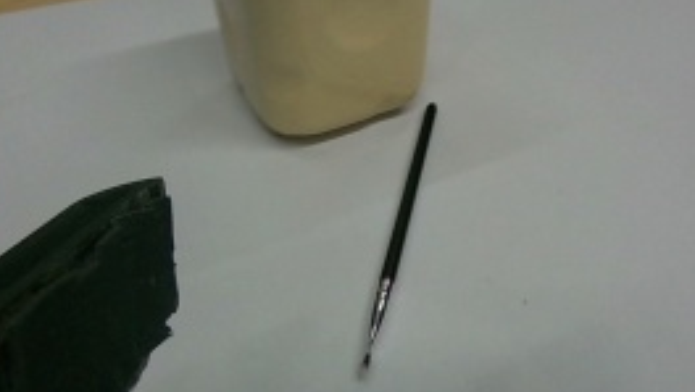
At what distance from the camera does the point at (533, 27) appear? (Unit: inches) Leave out the unit.
13.5
Find the depth of the brush near (398, 230). (Unit: inches) Leave out the unit.
8.9
How far off is the point at (254, 374) from whoever took this picture? (Unit: inches) Leave out the unit.
7.4
Would the point at (80, 22) be more than 26in from the camera in this shot? (Y/N)
N
Is the point at (340, 80) at a shallower depth than the point at (232, 114)? (Y/N)
Y
Let me know whether the point at (685, 211) is farther from the camera than 5in. (Y/N)
Y
Please determine how far apart the point at (254, 374) and the brush near (398, 230) are. (Unit: inches) Leave out the unit.
3.0
